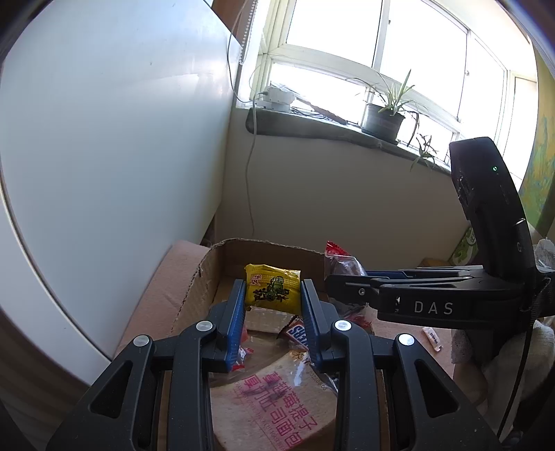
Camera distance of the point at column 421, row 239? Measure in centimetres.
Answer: 79.5 centimetres.
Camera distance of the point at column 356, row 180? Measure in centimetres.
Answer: 66.0 centimetres.
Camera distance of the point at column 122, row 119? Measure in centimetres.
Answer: 13.6 centimetres.
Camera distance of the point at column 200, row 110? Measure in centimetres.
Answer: 32.7 centimetres.
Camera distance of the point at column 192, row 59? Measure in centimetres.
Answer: 22.0 centimetres.
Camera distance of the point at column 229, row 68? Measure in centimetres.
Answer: 39.6 centimetres.
